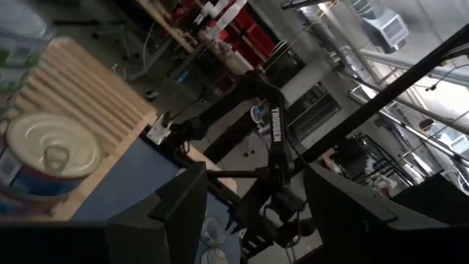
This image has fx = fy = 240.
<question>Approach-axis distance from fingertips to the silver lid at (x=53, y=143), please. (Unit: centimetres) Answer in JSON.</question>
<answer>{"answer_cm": 11.7}</answer>
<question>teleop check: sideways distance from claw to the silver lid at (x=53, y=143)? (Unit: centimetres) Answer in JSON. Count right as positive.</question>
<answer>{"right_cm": -19.1}</answer>
